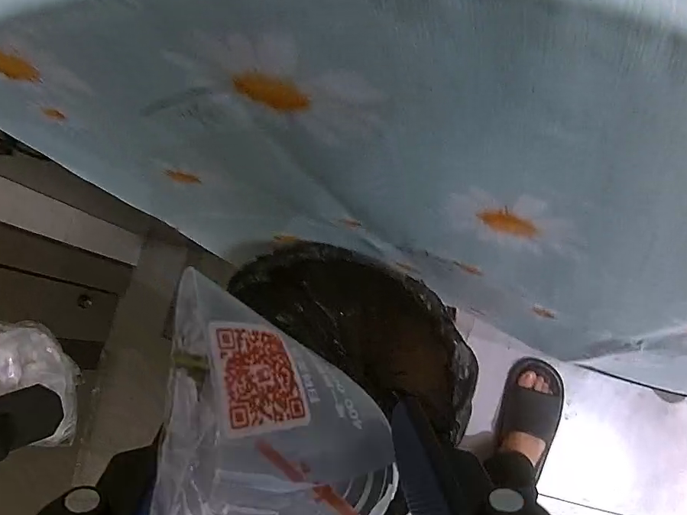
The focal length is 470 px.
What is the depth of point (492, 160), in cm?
11.3
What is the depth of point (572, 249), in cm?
15.0
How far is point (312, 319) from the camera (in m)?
0.476
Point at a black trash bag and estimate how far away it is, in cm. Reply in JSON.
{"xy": [370, 319], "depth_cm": 46.7}
